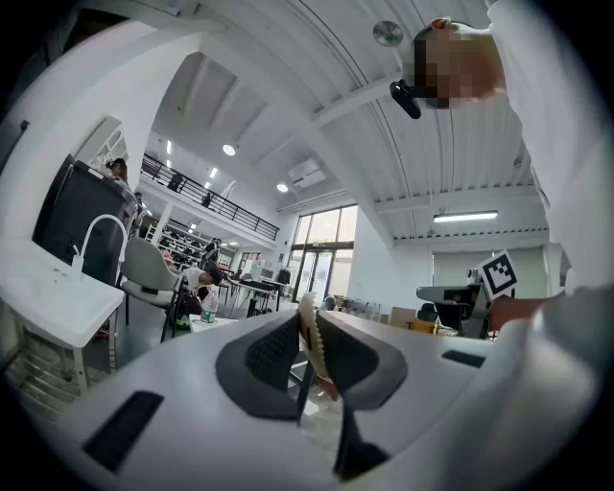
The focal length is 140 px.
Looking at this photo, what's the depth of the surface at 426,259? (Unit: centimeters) About 329.2 centimeters.
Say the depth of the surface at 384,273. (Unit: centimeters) Looks like 385.4 centimeters.
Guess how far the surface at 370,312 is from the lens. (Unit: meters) 3.319 meters from the camera.
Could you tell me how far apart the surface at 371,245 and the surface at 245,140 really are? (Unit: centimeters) About 619.6 centimeters apart.
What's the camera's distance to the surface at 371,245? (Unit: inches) Its depth is about 173.3 inches.
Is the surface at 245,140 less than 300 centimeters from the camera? nope
